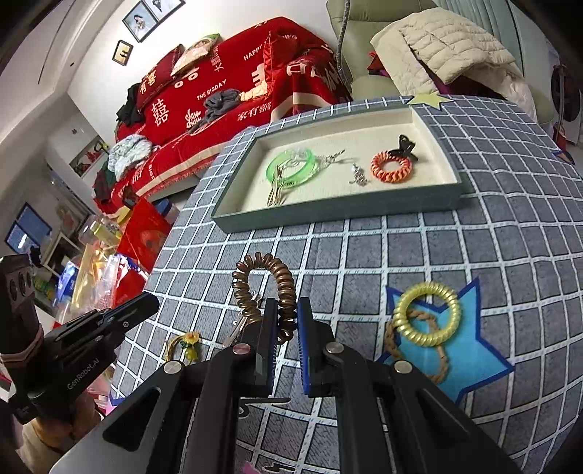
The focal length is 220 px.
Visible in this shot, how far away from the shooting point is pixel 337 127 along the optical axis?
1.092ft

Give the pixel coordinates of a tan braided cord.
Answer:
(400, 350)

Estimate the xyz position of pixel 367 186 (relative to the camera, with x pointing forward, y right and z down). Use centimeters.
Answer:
(24.0, 9.5, -7.2)

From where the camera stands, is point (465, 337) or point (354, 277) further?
point (354, 277)

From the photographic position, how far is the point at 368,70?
0.705m

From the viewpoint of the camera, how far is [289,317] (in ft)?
0.395

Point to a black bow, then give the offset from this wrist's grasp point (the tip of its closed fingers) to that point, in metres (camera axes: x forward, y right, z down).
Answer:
(403,147), offset (0.093, 0.141, -0.158)

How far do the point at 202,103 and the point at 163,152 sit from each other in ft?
1.686

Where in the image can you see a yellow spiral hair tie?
(426, 313)

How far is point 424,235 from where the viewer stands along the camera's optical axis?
7.10 inches

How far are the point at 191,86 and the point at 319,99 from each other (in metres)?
1.267

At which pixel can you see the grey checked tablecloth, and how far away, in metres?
(474,237), 0.154 metres

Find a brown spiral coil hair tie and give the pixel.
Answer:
(280, 280)

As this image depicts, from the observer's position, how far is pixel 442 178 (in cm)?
20.3

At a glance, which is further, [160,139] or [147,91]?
[160,139]

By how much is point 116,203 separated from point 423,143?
254.3cm

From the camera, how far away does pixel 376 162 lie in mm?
242

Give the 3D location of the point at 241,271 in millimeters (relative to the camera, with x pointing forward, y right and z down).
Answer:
(144, -29, 14)

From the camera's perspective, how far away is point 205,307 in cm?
24.0

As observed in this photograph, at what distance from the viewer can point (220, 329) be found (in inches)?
8.46

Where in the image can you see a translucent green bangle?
[291, 167]

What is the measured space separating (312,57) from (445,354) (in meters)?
1.259

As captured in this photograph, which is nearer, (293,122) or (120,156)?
(293,122)
